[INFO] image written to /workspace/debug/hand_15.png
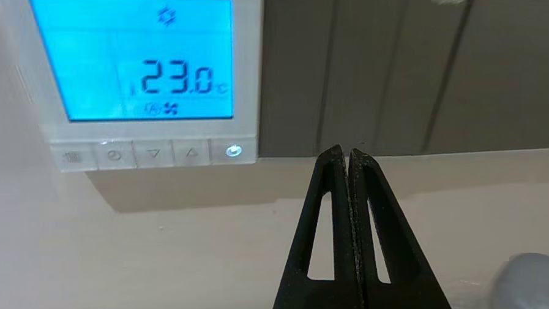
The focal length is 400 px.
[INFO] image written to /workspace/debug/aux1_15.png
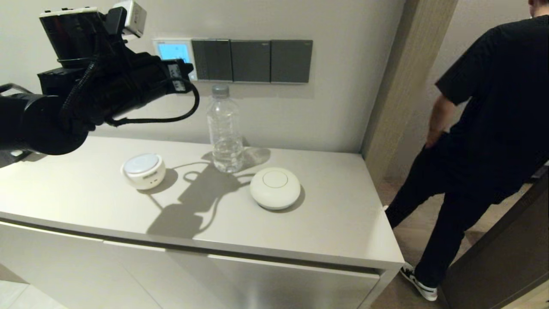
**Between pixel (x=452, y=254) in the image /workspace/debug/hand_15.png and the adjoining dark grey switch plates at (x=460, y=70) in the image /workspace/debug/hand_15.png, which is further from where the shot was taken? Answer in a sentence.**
Pixel (x=452, y=254) in the image /workspace/debug/hand_15.png, it's more distant.

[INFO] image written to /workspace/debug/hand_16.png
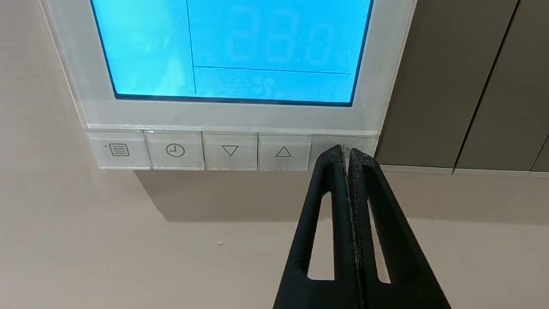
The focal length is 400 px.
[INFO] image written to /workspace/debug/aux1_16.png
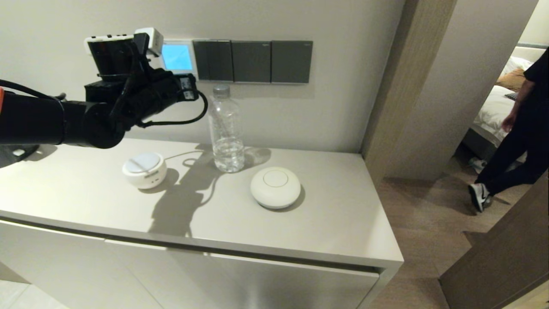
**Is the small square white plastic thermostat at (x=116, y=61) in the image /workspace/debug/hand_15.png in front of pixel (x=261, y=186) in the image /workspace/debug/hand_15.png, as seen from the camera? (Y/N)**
Y

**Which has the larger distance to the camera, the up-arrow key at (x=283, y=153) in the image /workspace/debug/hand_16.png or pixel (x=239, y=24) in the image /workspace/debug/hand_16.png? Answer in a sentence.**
It's the up-arrow key at (x=283, y=153) in the image /workspace/debug/hand_16.png.

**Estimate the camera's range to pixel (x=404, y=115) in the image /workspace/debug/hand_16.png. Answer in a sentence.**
I'd estimate 11.9 centimetres.

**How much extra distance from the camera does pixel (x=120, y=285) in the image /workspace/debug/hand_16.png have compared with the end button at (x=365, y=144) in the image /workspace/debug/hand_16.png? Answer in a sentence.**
It's 7.5 centimetres deeper.

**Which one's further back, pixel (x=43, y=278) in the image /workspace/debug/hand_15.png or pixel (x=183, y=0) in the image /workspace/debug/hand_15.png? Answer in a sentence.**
Pixel (x=43, y=278) in the image /workspace/debug/hand_15.png lies farther out.

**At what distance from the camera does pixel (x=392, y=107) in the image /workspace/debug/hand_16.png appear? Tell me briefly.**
Estimated at 11.7 centimetres.

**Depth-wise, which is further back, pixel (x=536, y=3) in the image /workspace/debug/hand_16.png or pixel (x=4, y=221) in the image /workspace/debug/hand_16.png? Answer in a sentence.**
Pixel (x=4, y=221) in the image /workspace/debug/hand_16.png is the more distant one.

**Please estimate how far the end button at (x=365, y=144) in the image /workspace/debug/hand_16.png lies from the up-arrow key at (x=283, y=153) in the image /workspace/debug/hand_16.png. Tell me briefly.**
Close to 2.6 centimetres.

